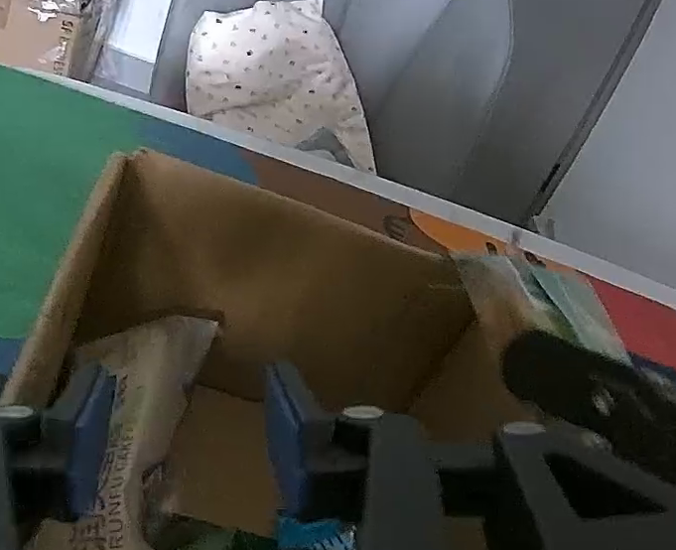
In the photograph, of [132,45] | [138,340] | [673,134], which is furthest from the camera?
[132,45]

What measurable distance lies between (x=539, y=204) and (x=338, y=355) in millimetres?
2031

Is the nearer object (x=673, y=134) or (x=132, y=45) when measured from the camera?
(x=673, y=134)

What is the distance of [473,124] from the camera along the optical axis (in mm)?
992

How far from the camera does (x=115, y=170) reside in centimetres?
23.7

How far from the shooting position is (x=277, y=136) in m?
0.960

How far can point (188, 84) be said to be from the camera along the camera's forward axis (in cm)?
89.4

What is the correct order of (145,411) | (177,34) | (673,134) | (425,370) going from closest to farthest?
(145,411)
(425,370)
(177,34)
(673,134)

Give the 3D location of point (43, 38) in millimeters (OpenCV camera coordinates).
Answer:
(-688, -561, 1588)

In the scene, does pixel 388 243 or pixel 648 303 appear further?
pixel 648 303

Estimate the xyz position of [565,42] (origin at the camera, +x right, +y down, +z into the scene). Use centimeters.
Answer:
(65.2, -62.1, 192.2)

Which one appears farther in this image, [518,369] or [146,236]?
[146,236]

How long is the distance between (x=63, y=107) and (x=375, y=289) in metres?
0.276

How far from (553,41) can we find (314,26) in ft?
3.978

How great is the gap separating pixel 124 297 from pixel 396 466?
209mm

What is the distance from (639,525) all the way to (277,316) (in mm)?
224

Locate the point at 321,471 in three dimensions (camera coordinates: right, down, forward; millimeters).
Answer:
(-2, 29, 107)

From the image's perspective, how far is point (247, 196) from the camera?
263mm

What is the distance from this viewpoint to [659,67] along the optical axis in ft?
5.841

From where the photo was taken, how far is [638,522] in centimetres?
7.6

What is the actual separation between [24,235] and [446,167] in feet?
2.452

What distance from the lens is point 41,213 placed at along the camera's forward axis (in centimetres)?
36.1

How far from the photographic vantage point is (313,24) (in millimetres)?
938
